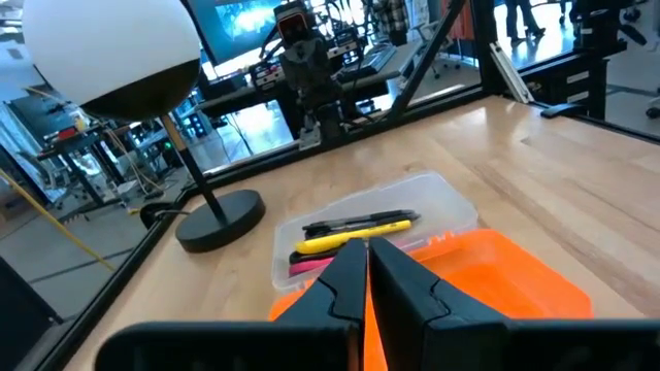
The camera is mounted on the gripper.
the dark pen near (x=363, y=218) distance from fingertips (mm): 311
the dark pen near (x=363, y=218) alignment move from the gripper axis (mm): right: 27, then down: 123
